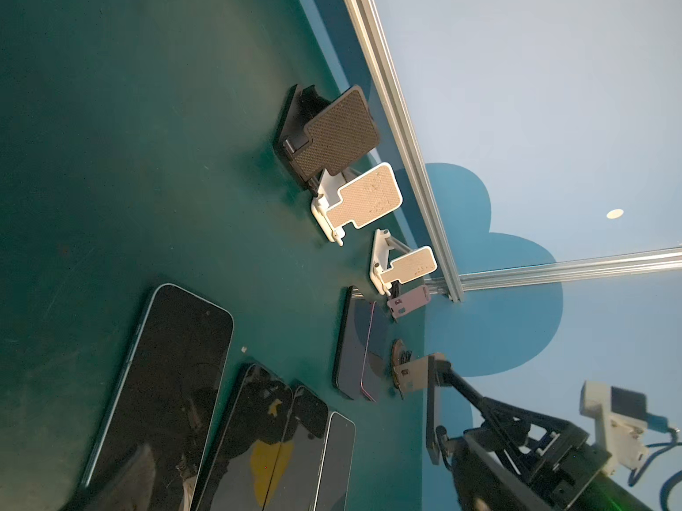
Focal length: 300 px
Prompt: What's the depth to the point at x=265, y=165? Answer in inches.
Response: About 11.9 in.

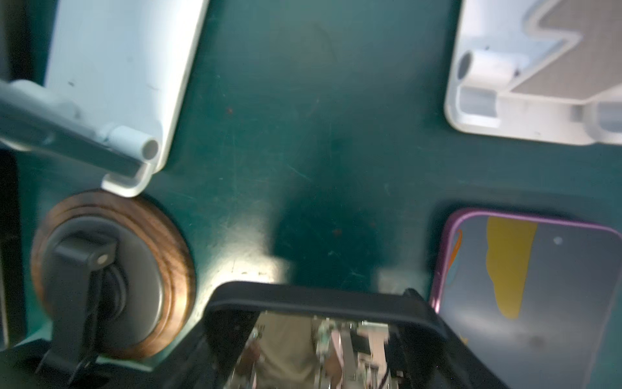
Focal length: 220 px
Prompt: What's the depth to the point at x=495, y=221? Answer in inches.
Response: About 4.0 in.

